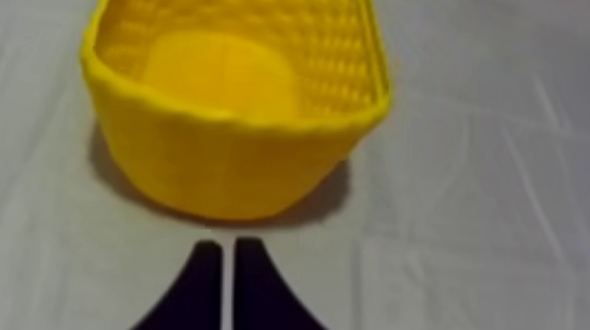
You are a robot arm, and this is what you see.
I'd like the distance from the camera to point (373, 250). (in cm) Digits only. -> 38
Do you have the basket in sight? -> Yes
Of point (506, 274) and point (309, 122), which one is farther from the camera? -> point (506, 274)
